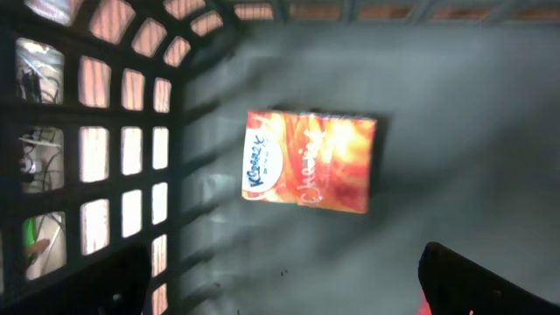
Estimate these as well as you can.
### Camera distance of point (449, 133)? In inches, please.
about 6.6 inches

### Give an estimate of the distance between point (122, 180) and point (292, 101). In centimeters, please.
about 10.8 centimeters

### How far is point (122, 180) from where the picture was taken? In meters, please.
about 0.149 meters

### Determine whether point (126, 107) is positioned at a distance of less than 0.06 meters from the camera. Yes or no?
no

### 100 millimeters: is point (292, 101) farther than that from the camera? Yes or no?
yes

